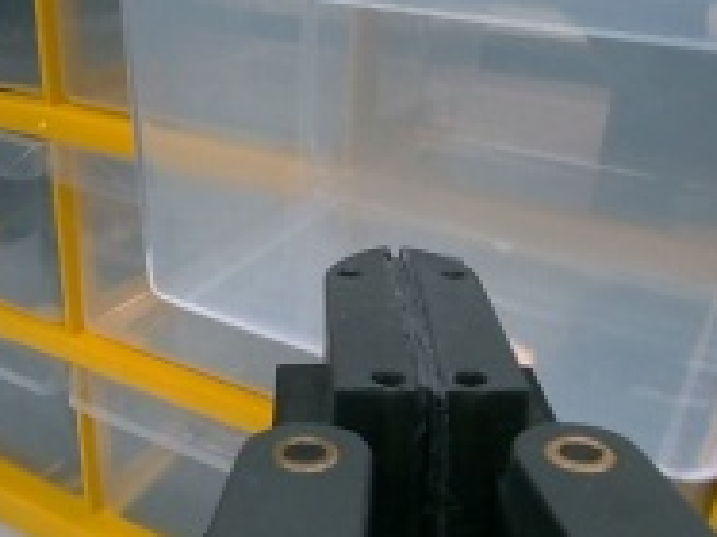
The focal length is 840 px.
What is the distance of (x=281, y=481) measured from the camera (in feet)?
0.229

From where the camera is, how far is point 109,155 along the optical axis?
288mm

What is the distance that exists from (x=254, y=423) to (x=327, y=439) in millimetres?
228

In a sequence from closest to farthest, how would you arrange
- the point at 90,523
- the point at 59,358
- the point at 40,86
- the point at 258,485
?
1. the point at 258,485
2. the point at 40,86
3. the point at 59,358
4. the point at 90,523

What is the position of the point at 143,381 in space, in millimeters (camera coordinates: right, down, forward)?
(-83, 44, 320)

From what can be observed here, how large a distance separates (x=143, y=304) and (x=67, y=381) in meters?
0.056

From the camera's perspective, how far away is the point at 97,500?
14.65 inches

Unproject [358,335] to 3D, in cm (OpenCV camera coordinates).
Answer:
(0.0, 0.8, 9.4)

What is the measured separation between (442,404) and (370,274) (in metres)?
0.041

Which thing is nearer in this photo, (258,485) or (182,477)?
(258,485)

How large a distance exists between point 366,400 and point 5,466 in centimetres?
37.1

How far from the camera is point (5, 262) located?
0.343m

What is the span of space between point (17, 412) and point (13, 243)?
92 millimetres

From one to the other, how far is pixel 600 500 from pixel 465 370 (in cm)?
2.2

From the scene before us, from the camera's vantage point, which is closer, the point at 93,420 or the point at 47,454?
the point at 93,420

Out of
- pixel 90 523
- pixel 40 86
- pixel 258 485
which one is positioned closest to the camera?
pixel 258 485

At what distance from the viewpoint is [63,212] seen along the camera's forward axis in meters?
0.311

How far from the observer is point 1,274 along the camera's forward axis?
0.347 metres

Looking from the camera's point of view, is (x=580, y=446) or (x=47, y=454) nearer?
(x=580, y=446)

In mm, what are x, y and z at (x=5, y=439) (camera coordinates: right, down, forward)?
(-171, 83, 396)

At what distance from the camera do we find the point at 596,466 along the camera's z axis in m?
0.074

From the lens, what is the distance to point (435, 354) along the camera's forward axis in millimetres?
91

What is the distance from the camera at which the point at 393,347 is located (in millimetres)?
91
